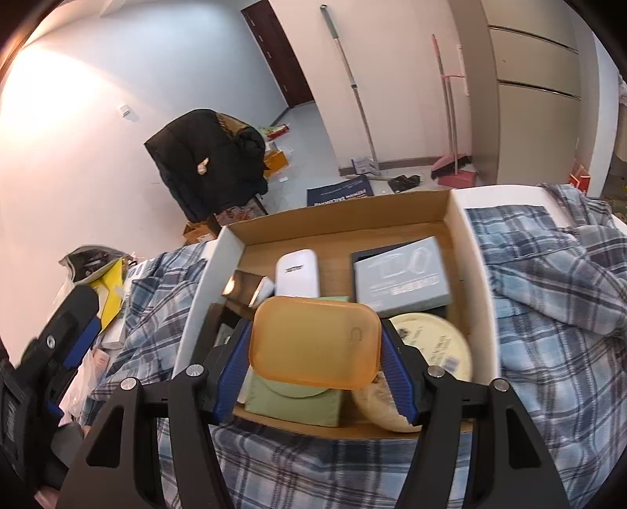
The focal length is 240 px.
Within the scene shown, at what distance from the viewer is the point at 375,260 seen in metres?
0.176

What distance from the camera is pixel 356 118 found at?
127.0 cm

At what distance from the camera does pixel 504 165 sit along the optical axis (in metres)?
0.815

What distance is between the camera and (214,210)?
1.390 metres

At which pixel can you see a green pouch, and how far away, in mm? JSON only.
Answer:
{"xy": [293, 403], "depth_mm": 136}

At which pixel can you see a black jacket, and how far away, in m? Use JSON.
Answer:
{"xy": [211, 160], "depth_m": 1.136}

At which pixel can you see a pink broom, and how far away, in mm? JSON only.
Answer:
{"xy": [450, 118], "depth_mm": 922}

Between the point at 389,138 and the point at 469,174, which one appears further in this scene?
the point at 389,138

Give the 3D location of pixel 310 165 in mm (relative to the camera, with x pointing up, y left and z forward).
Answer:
(816, 19, 1935)

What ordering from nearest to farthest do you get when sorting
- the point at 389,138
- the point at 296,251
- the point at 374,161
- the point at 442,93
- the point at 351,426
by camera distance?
the point at 351,426 → the point at 296,251 → the point at 442,93 → the point at 389,138 → the point at 374,161

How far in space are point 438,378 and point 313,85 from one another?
1.538 meters

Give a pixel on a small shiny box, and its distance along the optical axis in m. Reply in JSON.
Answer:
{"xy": [244, 287], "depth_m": 0.209}

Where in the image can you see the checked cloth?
[549,293]

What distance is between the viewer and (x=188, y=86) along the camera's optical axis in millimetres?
1682

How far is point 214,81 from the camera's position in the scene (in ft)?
6.526

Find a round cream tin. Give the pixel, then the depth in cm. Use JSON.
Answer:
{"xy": [439, 344], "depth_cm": 11.2}

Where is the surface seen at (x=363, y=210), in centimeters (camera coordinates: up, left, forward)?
(4.6, -4.7, 21.4)

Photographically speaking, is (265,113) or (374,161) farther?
(265,113)

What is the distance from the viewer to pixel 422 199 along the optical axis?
190mm

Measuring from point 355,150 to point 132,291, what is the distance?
1.527 meters

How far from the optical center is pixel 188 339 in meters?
0.192

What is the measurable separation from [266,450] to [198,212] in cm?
147.4

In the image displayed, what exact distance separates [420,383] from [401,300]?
85 millimetres
